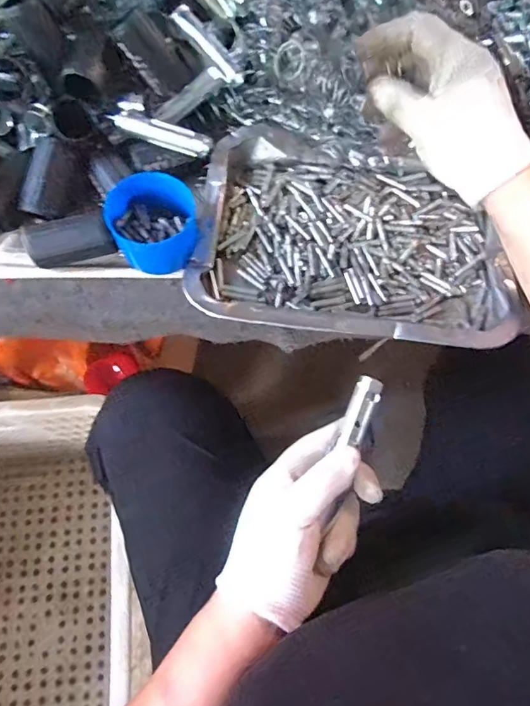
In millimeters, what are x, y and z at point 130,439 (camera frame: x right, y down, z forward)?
(-143, 92, 512)

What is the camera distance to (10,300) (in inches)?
15.20

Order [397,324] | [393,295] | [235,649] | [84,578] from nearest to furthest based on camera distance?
[235,649] → [397,324] → [393,295] → [84,578]

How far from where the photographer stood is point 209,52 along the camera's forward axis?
38.6 cm

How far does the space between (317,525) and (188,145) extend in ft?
1.024

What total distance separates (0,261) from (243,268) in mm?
200

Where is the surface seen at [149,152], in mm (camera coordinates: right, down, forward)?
(-96, -169, 397)

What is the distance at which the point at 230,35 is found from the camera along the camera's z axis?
1.388ft

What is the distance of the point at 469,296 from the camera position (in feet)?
1.209

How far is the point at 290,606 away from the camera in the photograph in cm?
28.5

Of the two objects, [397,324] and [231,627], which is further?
[397,324]

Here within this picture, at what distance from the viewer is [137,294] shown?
387 mm

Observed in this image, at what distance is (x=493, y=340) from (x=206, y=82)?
1.041 feet

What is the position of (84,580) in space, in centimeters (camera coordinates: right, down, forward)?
(-32.6, 41.5, 87.3)

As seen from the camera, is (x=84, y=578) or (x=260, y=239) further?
(x=84, y=578)

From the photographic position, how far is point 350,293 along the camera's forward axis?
1.217ft

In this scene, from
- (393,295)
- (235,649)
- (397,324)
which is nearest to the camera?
(235,649)

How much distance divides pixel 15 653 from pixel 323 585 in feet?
2.621

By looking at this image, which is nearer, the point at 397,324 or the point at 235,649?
the point at 235,649

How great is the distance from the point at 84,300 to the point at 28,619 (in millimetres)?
744

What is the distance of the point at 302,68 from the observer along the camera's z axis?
42.1cm

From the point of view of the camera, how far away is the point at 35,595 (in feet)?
2.838

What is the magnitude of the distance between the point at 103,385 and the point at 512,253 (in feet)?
2.018
